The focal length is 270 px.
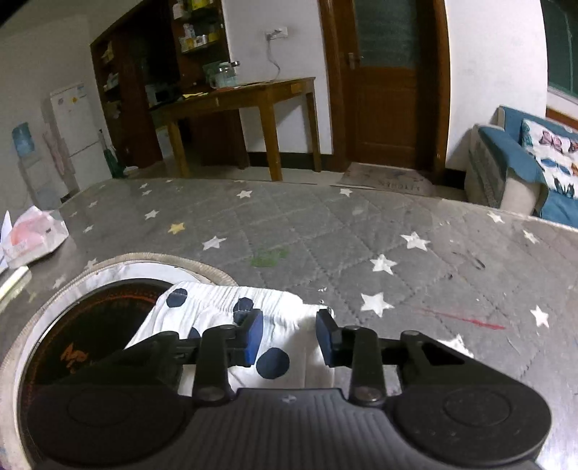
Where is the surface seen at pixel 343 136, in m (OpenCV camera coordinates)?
(0.426, -0.887, 1.910)

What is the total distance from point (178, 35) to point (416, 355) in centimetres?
300.9

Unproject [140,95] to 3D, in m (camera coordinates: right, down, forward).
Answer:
(-1.883, -1.981, 2.609)

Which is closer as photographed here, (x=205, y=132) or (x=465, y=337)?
(x=465, y=337)

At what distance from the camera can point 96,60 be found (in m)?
2.226

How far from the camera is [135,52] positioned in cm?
225.8

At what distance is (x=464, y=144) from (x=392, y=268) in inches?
73.92

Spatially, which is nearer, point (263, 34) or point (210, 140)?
point (263, 34)

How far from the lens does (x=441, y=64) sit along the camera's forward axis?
1220mm

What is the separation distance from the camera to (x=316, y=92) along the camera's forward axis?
1.761m

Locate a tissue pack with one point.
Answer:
(33, 235)

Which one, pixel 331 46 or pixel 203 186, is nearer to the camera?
pixel 203 186

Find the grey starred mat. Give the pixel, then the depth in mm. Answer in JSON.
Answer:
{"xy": [325, 231], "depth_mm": 273}

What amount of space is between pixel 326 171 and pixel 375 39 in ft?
3.893

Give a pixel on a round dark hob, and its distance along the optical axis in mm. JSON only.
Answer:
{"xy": [90, 325], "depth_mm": 205}

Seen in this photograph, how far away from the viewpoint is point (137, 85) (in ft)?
8.212

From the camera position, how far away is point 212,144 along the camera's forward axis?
244.1cm

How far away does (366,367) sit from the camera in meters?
0.068

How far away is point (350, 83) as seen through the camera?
5.750ft

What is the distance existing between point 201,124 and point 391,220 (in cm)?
258.0
